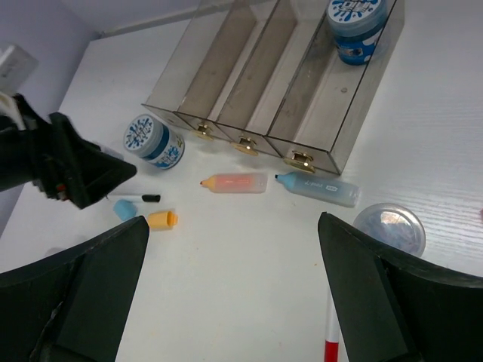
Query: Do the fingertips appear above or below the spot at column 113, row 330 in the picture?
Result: above
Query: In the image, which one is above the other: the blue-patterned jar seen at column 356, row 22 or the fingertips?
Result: the blue-patterned jar seen at column 356, row 22
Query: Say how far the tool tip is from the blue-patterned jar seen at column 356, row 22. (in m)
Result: 0.291
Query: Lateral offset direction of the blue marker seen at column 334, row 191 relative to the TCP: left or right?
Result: right
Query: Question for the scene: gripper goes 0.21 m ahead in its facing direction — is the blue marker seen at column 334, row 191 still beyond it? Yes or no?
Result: no
